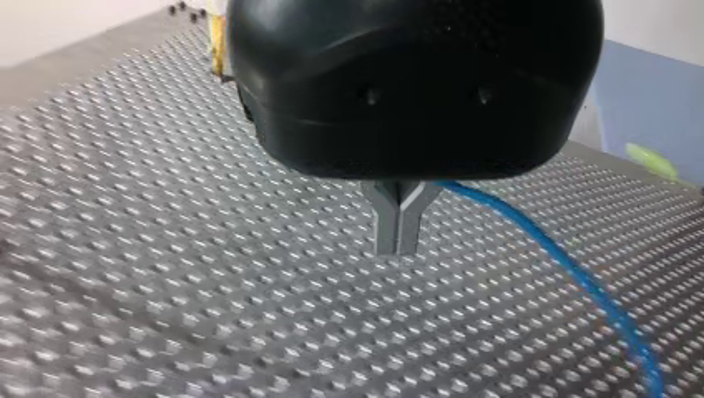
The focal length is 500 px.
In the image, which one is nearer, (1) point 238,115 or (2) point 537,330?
(2) point 537,330

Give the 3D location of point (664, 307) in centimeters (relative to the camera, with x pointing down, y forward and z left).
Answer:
(8.5, 44.0, -26.8)

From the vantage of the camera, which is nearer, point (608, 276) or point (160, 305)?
point (160, 305)

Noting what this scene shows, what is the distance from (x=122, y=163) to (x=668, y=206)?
616 millimetres

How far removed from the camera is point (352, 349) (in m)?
0.304

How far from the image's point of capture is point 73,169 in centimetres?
36.2

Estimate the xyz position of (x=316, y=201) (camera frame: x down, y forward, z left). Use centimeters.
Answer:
(-0.7, 41.8, 3.3)

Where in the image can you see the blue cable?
[573, 274]

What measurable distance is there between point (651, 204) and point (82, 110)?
62.6 centimetres

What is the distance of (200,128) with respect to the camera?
1.502 feet

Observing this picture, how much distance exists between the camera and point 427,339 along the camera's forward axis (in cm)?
32.7

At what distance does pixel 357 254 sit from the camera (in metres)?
0.377

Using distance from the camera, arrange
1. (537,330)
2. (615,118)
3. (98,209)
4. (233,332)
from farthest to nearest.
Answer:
(615,118)
(537,330)
(98,209)
(233,332)

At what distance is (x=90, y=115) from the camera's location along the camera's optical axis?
42.4 cm

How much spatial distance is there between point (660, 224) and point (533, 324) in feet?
0.998

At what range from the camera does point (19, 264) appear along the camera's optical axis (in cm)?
28.4

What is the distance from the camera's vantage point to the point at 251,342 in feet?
0.945

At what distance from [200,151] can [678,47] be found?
1.110 meters
